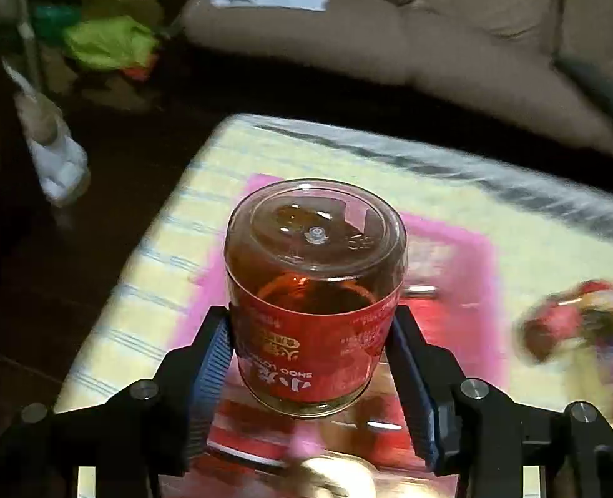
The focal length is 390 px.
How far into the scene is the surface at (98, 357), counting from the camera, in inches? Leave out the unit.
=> 10.6
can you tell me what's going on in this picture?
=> a black two-fingered gripper is holding an upside-down glass jar with a red label above a pink container on a pale yellow table covering, with a brownish sofa in the background.
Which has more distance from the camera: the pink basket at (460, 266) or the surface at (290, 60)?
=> surface at (290, 60)
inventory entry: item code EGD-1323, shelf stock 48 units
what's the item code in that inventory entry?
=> the item code is EGD-1323.
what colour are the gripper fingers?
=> black
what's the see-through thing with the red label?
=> an upside-down glass jar
